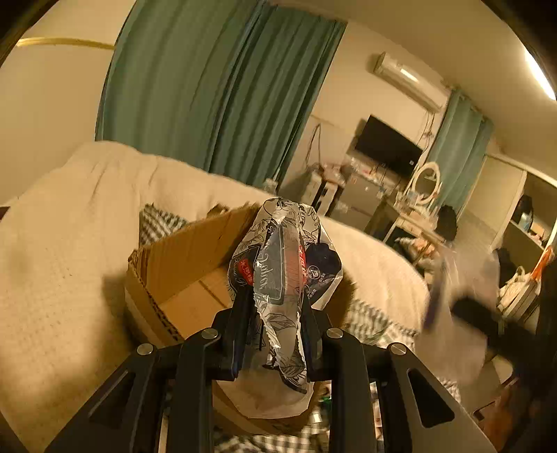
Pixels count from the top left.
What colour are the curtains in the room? Green
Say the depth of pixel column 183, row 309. 30.5 cm
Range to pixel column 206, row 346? 6.5 cm
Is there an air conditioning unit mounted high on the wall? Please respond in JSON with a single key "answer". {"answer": "yes"}
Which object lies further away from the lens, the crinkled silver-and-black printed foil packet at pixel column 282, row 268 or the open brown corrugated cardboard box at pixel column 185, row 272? the open brown corrugated cardboard box
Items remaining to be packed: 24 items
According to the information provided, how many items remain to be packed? 24 items
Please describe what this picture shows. A dark gripper holds a crinkled, shiny packet in front of an open cardboard box on a bed, with curtains, a wall-mounted screen and a round mirror in the room behind.
